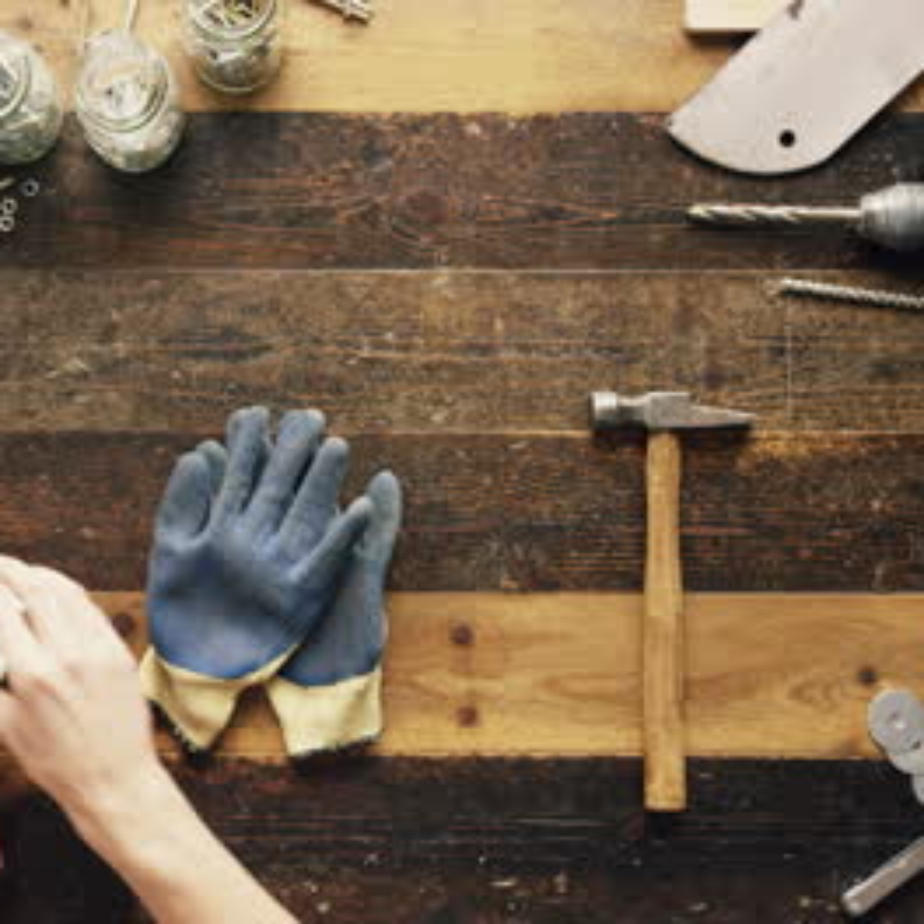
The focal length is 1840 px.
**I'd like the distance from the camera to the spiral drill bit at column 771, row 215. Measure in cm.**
131.5 centimetres

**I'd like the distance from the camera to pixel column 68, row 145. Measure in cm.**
134.1 centimetres

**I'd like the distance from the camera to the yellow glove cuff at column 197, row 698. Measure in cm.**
129.9 centimetres

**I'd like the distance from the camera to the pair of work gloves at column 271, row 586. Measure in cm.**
128.3 centimetres

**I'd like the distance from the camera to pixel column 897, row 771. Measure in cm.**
131.0 centimetres

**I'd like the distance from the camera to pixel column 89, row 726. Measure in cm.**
117.5 centimetres

